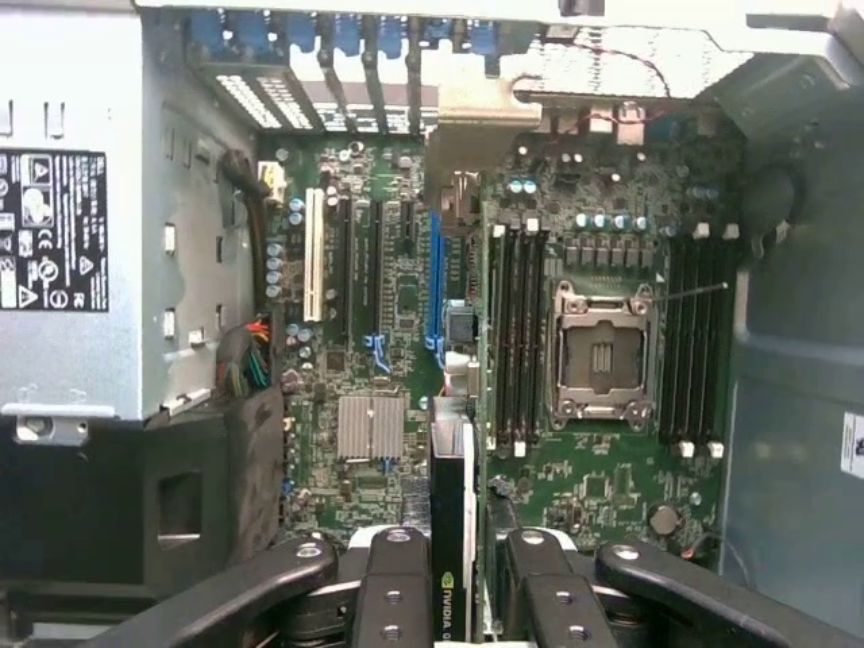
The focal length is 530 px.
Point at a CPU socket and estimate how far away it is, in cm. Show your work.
Pixel: (601, 351)
Edge pixels: (598, 419), (603, 296)
Size in the image = sqrt((603 - 598)^2 + (419 - 296)^2) = 123 px
Actual size ≈ 8.4 cm
Distance = focal length * actual size / size in the image = 530 * 8.4 / 123 = 36.2 cm
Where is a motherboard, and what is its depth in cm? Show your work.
Pixel: (586, 290)
Edge pixels: (286, 349), (730, 331)
Size in the image = sqrt((730 - 286)^2 + (349 - 331)^2) = 444 px
Actual size ≈ 30.6 cm
Distance = focal length * actual size / size in the image = 530 * 30.6 / 444 = 36.5 cm
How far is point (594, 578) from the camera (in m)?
0.097
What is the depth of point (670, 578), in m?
0.090
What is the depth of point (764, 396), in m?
0.334
